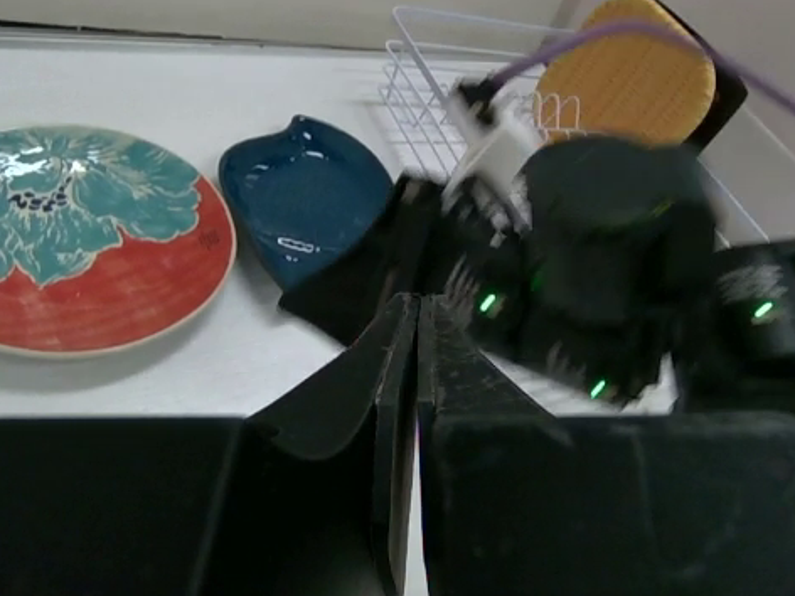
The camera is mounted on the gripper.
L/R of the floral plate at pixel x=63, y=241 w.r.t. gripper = left
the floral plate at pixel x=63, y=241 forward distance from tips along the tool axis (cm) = 21
